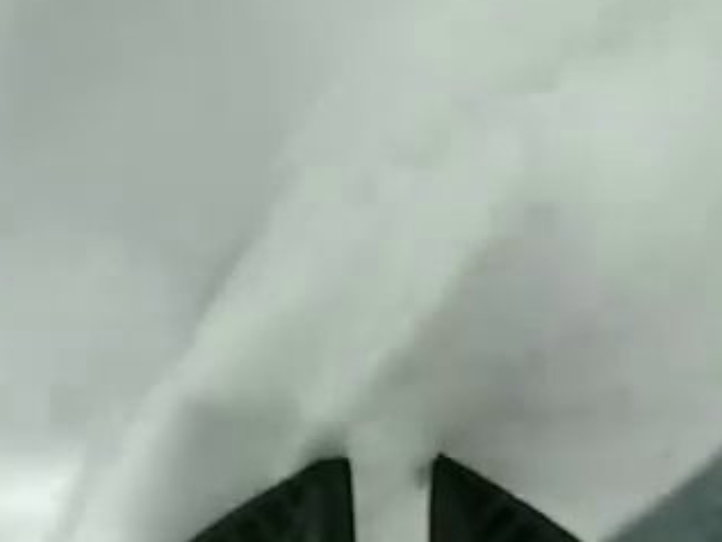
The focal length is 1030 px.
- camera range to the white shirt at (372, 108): 11.5 centimeters
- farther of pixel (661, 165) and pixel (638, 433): pixel (638, 433)
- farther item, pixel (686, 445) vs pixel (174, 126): pixel (686, 445)
